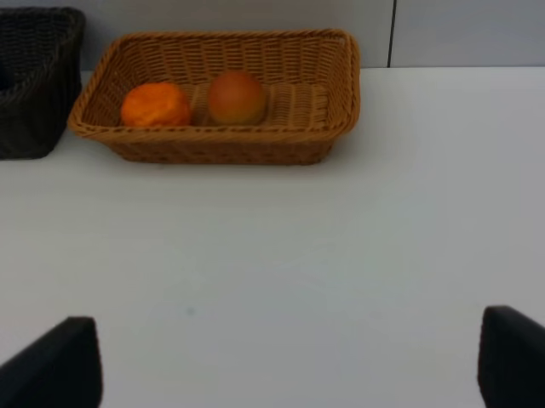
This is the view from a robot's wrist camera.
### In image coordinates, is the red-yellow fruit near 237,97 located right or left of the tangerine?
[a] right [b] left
[a]

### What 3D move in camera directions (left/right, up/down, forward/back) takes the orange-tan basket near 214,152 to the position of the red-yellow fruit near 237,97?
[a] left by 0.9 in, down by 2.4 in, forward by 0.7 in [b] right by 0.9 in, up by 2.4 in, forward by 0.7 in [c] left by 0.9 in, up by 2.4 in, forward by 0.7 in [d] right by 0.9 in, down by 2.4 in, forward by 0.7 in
[b]

